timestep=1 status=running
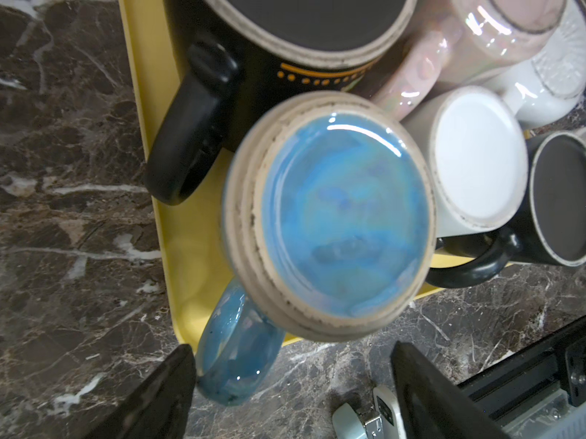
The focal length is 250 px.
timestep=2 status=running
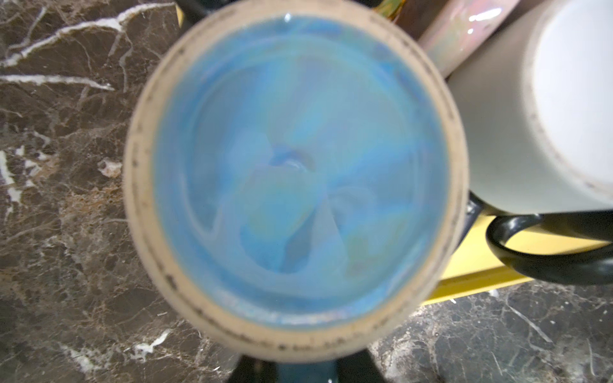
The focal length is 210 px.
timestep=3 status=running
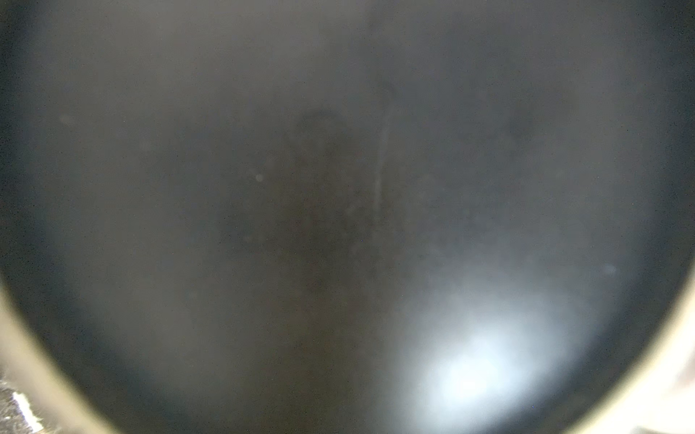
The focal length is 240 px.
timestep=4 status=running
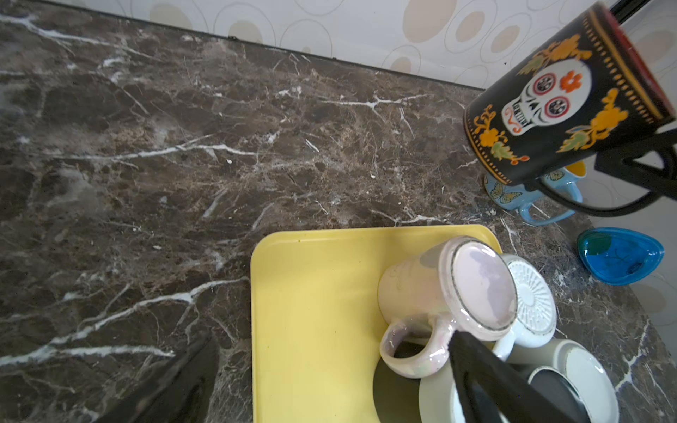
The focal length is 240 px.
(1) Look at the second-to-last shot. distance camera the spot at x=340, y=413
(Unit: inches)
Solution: About 2.9 inches.
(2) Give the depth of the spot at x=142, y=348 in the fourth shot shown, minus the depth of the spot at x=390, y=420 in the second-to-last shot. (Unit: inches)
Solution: 5.8 inches.
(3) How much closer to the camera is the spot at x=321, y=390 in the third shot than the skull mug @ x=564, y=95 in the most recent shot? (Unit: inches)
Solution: 3.0 inches.
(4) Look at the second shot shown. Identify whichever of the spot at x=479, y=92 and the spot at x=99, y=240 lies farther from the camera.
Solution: The spot at x=99, y=240.
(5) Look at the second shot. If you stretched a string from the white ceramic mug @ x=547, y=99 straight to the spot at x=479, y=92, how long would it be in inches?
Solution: About 0.7 inches.
